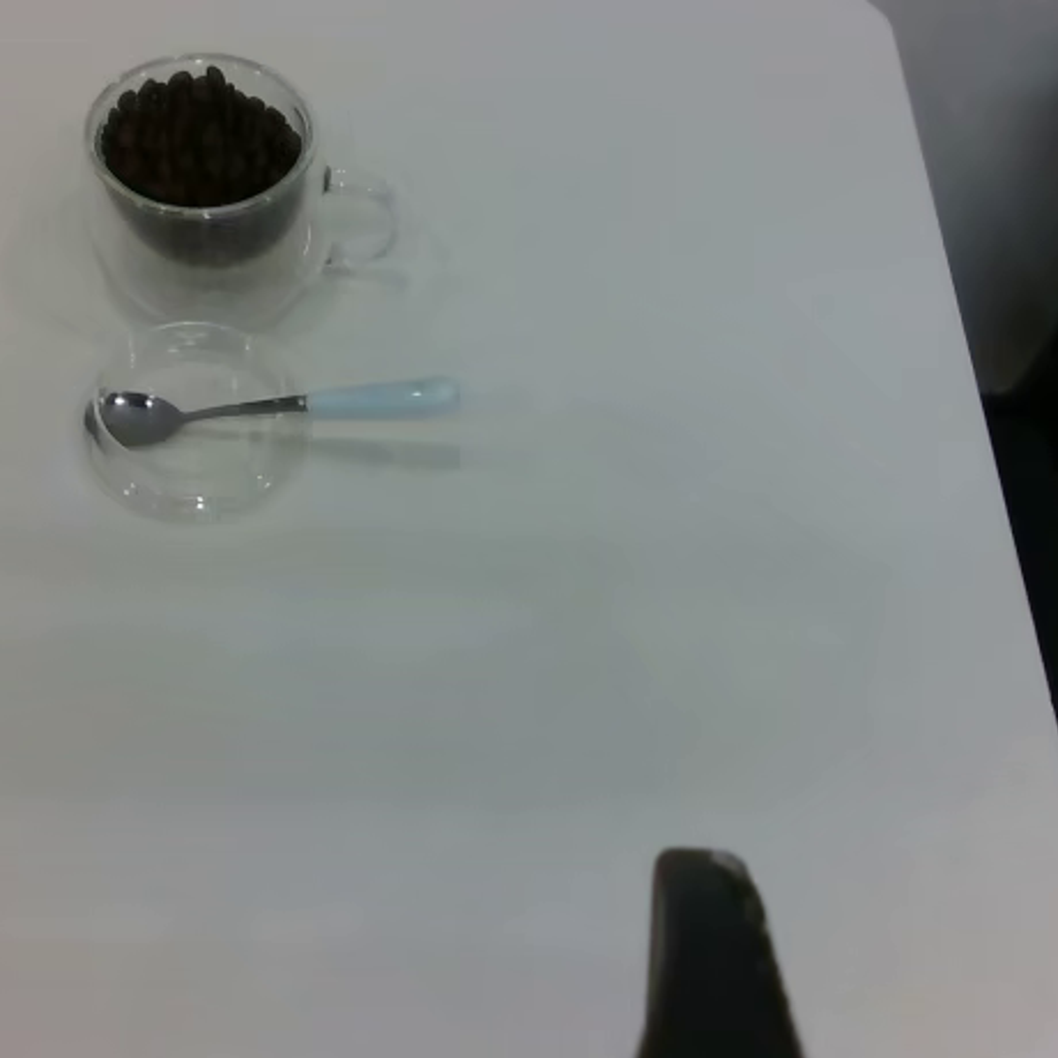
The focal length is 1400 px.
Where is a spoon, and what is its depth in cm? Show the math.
Location: (141, 419)
Edge pixels: (103, 420), (454, 405)
Size in pixels = √((454 − 103)² + (420 − 405)²) = 351 px
True size ≈ 13.9 cm
Depth = focal length × true size / size in pixels = 1400 × 13.9 / 351 = 55.4 cm
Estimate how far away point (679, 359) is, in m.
0.59
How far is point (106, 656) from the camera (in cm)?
50.5
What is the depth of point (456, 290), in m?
0.60
